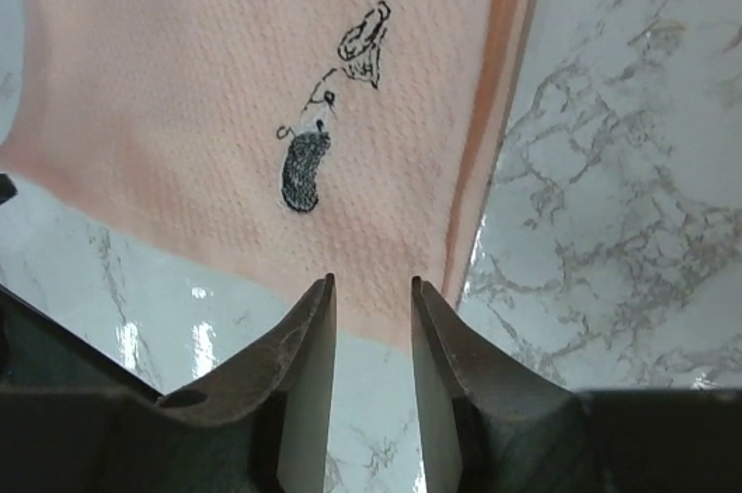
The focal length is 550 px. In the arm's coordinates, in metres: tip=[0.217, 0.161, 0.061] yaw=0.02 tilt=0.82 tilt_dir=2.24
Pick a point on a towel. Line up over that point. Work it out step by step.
Towel: pixel (267, 73)
Going straight down, the gripper lands at: (453, 244)
Gap right in the image: about -0.081 m
Gap up in the image: about 0.059 m
Image right, in the arm's axes = (cos(yaw), sin(yaw)) = (cos(0.02), sin(0.02)) = (1.000, 0.020)
Image up, in the arm's axes = (-sin(yaw), cos(yaw)) = (-0.020, 1.000)
Move = gap right * image right + gap up * image up = -0.081 * (1.000, 0.020) + 0.059 * (-0.020, 1.000) = (-0.082, 0.057) m
Goal = tip + move = (0.217, 0.161) + (-0.082, 0.057) = (0.135, 0.218) m
Distance to move = sqrt((-0.082)^2 + 0.057^2) = 0.100 m
Lined up before moving (within 0.02 m)? 0.100 >= 0.02, so no
